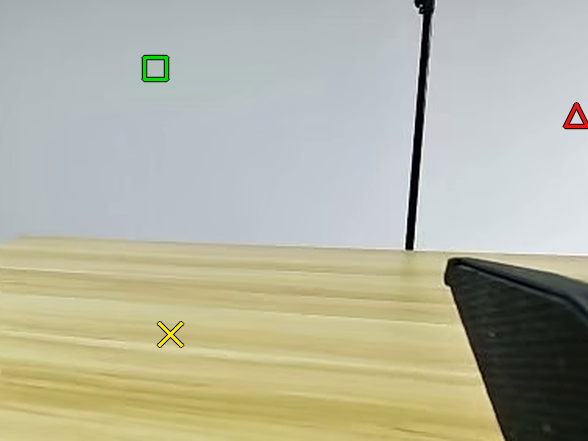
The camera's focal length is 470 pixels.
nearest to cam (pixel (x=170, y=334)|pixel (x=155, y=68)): pixel (x=170, y=334)
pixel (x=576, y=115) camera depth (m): 1.96
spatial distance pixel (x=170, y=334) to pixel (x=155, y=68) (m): 1.72
